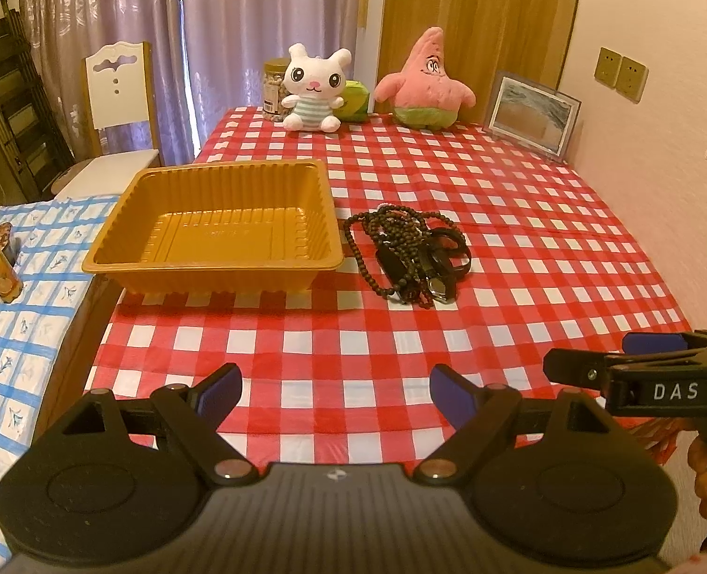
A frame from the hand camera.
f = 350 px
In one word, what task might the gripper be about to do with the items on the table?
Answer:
Tidying
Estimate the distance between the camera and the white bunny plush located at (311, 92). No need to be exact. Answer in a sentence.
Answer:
The camera is 61 centimetres from the white bunny plush located at (311, 92).
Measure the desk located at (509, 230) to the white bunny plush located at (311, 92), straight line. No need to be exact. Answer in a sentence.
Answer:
They're about 45 centimetres apart.
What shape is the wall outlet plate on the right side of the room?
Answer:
Each outlet plate is roughly square.
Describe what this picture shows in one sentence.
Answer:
A gripper faces a table with a checked cloth that holds an empty tray, a tangled pile of dark beads and straps, two plush toys and a picture frame.
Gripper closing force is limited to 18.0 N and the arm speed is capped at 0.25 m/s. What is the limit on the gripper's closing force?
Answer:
18.0 N
